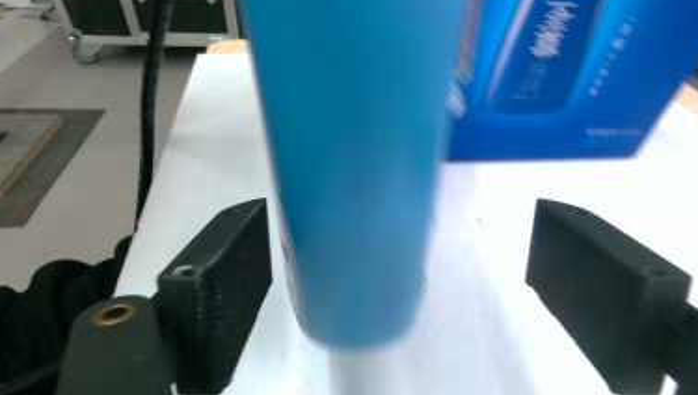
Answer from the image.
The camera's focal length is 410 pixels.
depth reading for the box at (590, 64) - 27.1 cm
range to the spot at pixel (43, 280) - 32.4 cm
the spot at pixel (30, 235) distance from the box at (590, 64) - 135.0 cm
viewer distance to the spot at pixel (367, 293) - 11.6 cm
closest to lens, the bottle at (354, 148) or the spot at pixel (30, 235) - The bottle at (354, 148)
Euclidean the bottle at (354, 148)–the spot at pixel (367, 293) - 5.6 cm
